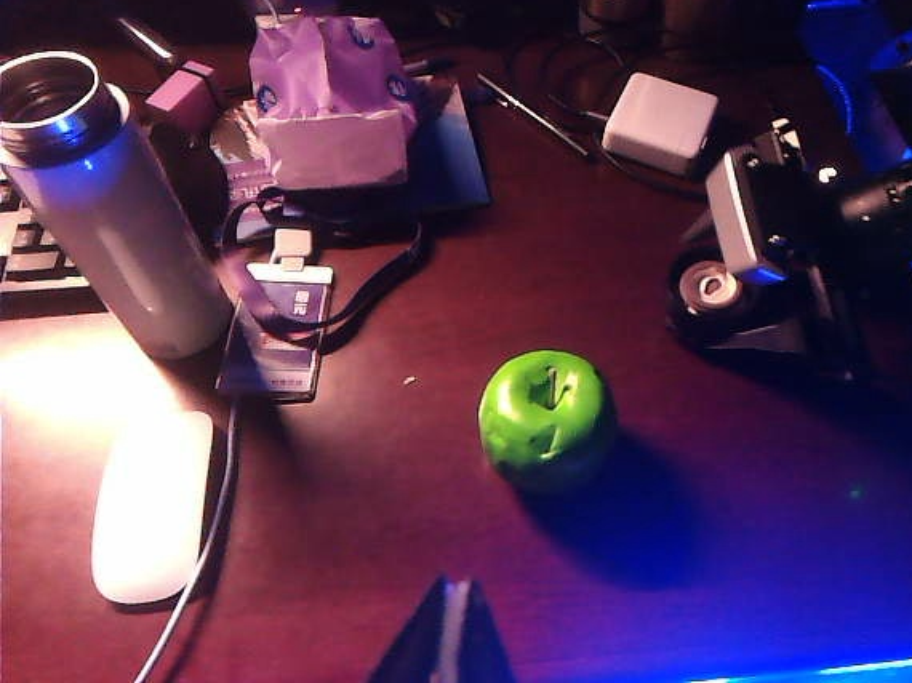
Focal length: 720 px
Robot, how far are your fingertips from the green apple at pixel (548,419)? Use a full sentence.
Measured from the fingertips, the green apple at pixel (548,419) is 30.2 cm away.
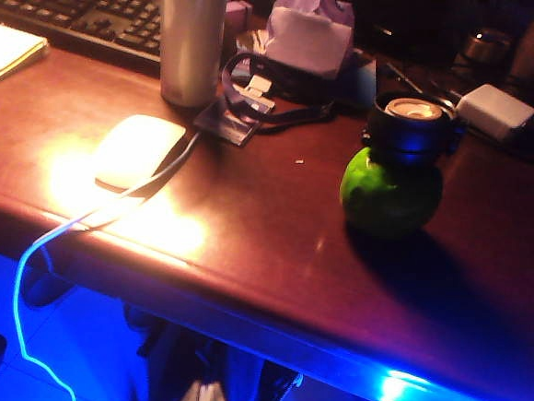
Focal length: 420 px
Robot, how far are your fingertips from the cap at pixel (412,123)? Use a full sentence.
Measured from the fingertips, the cap at pixel (412,123) is 26.7 cm away.
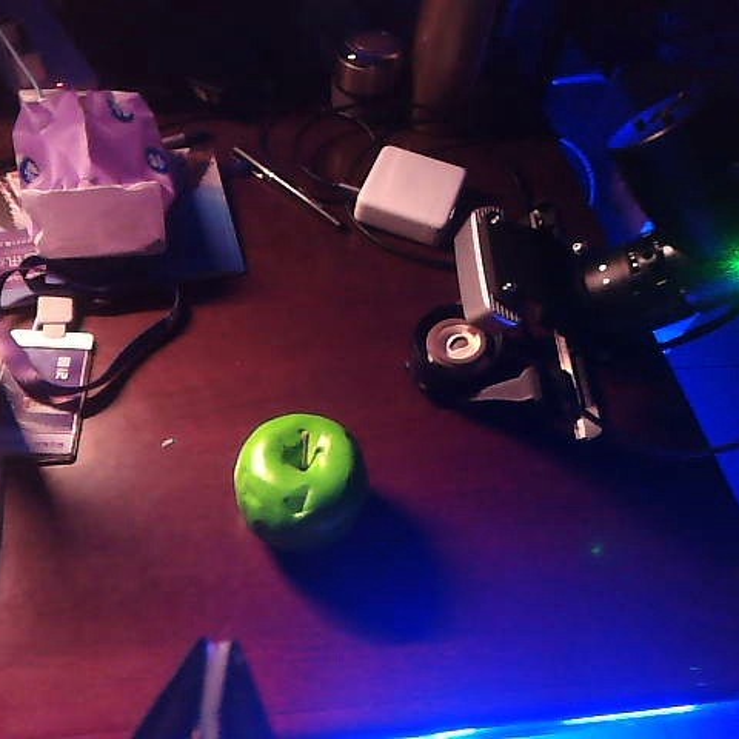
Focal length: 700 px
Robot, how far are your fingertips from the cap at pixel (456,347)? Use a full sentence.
Measured from the fingertips, the cap at pixel (456,347) is 41.6 cm away.
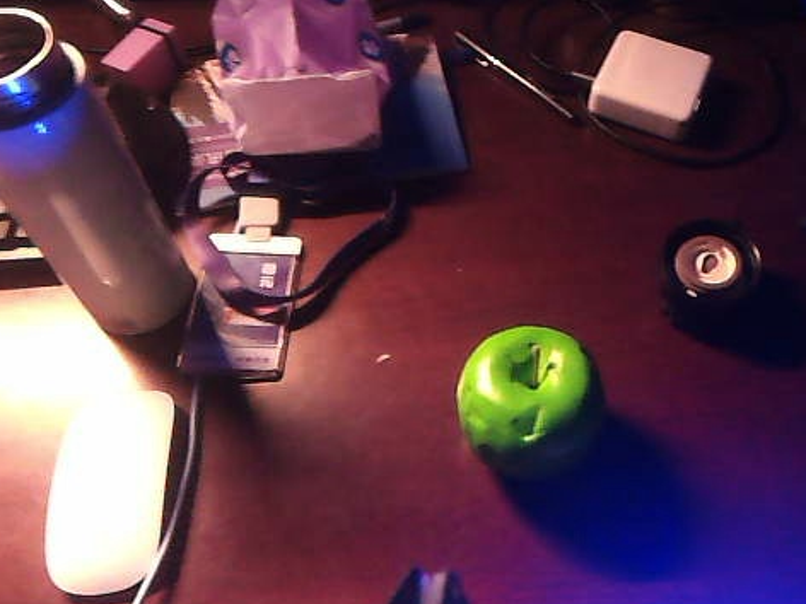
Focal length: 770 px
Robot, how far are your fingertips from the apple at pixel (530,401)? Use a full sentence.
Measured from the fingertips, the apple at pixel (530,401) is 30.2 cm away.
